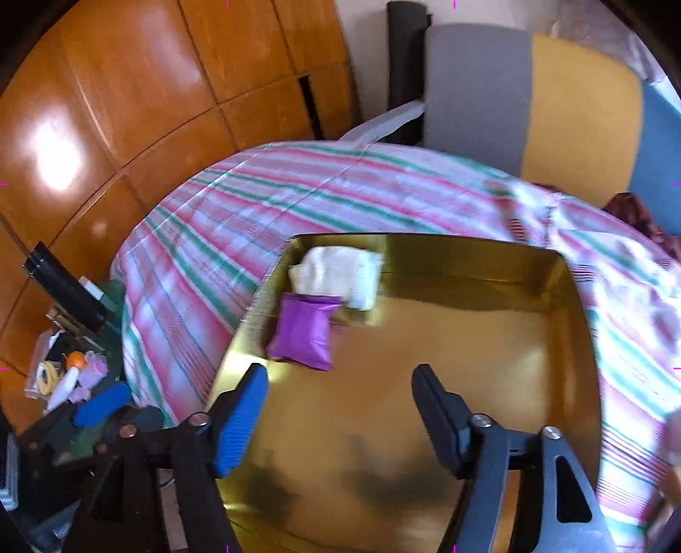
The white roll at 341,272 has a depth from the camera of 226 mm.
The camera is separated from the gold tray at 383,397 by 196 mm.
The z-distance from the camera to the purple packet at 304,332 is 213 mm.
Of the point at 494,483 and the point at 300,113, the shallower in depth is the point at 494,483.
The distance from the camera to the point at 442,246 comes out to 220 mm.
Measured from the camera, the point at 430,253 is 230 mm away.
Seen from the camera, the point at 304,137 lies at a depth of 995 mm.
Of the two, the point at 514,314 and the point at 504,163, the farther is the point at 504,163.
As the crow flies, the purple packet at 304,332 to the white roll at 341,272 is 60 mm.
